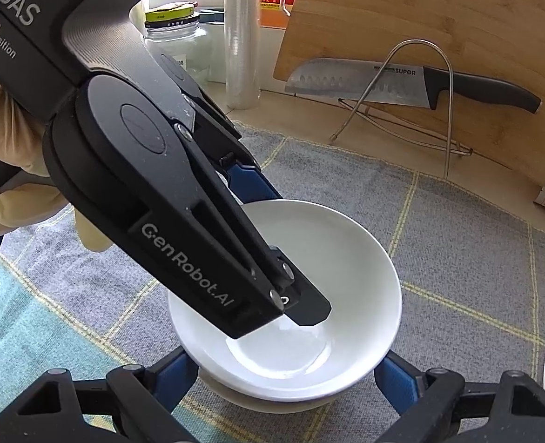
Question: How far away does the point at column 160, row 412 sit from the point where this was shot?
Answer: Roughly 66 millimetres.

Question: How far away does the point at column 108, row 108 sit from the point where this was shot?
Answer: Roughly 75 millimetres.

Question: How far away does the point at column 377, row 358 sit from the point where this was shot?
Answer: Roughly 116 millimetres.

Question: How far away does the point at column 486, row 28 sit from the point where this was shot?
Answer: Roughly 281 millimetres.

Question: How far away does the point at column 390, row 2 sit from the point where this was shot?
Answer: Roughly 326 millimetres.

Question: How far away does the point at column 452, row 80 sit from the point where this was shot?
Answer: Roughly 298 millimetres.

